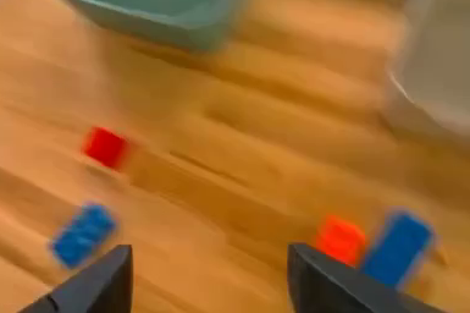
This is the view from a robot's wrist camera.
(1) Assuming grippers parked at each side edge of the image and the closer one picks things up, will the right gripper pick up the red cube near (105, 143)?
Solution: no
(2) If I crop the image to keep only what lies left of the gripper, will the blue block near (407, 235) still be in the crop?
Solution: no
(3) Camera's-eye view: which sideways move, left or right, would risk hitting the orange block near (342, 237)?
Solution: right
(4) Seen from the camera, would moving leftward make the gripper's sideways miss of the red cube near (105, 143) worse?
Solution: no
(5) Suppose someone nudged the blue block near (407, 235) farther from the gripper. In the camera's view, would it shift right or left?
Solution: right
